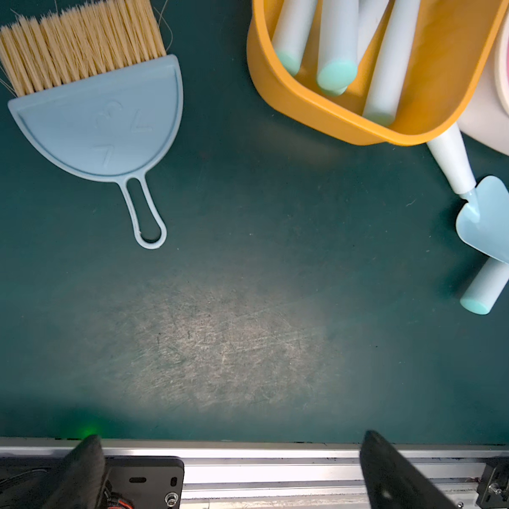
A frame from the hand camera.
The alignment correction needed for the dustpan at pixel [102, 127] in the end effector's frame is 97 mm to the left and 80 mm up.
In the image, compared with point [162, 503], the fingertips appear higher.
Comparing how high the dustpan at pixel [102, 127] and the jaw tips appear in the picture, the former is higher.
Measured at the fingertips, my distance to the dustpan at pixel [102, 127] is 211 mm.
